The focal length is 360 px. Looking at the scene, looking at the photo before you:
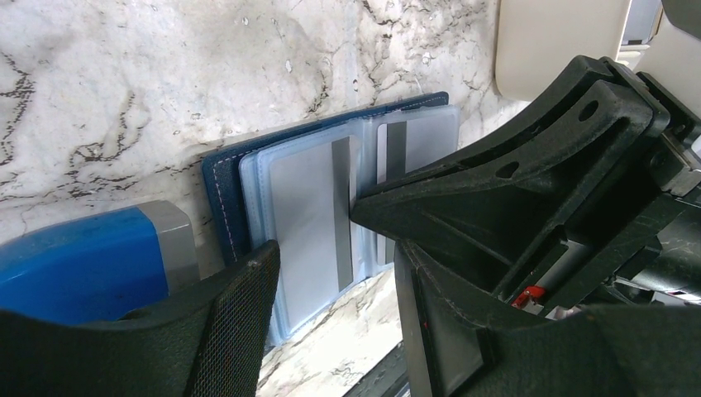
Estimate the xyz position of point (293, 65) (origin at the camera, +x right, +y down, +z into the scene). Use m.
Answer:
(-0.025, -0.056, 0.146)

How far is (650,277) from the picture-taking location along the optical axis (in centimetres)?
14.1

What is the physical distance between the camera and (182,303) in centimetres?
8.2

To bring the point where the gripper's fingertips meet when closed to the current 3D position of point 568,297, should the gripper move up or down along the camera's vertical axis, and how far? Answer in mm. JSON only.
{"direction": "down", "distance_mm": 21}

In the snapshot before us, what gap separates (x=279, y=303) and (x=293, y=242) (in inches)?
1.13

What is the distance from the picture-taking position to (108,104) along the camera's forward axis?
104 mm

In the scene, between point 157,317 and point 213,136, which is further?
point 213,136

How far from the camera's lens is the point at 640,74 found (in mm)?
144

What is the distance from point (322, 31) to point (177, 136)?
0.248ft

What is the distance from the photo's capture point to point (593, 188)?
0.126 m

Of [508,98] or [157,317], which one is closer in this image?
[157,317]

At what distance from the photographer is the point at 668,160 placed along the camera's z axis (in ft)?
0.357

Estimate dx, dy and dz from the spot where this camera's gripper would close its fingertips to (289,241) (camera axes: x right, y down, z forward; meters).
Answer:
(-0.021, -0.001, 0.009)

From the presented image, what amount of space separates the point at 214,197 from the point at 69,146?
0.148 ft

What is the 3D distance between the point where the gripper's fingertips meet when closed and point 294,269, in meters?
0.028

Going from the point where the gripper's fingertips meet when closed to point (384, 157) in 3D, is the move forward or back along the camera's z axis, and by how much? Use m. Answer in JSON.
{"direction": "forward", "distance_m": 0.040}

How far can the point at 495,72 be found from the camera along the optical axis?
274 millimetres

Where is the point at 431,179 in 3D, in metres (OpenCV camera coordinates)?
(0.036, -0.011, 0.167)

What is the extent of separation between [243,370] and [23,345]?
69mm

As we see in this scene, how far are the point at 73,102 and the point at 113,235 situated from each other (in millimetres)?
39

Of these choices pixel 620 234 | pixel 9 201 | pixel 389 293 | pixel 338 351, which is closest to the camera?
pixel 9 201

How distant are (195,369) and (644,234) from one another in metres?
0.142

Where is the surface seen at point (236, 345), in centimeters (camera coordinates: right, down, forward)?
(-3.1, 3.7, 9.3)

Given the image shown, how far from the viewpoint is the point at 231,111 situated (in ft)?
0.435

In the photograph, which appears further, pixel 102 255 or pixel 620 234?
pixel 620 234

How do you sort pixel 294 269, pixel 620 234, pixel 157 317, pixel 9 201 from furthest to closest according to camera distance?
pixel 294 269 > pixel 620 234 > pixel 9 201 > pixel 157 317

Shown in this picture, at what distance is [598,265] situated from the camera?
136mm
